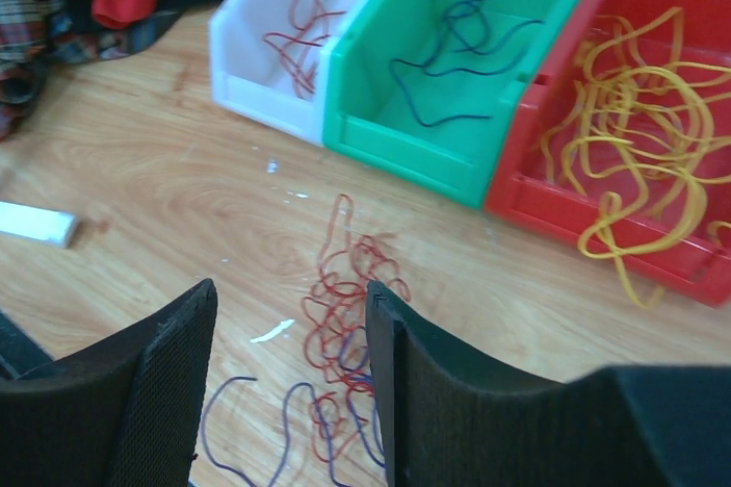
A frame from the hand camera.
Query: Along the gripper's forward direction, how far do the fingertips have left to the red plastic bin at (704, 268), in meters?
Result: 0.04 m
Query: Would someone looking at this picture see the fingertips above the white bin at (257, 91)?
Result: no
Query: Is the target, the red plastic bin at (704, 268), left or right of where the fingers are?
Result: right
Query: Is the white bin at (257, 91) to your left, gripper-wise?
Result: yes
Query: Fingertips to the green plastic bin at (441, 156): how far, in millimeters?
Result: 164 mm
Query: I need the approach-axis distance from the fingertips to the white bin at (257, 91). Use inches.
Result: 9 in
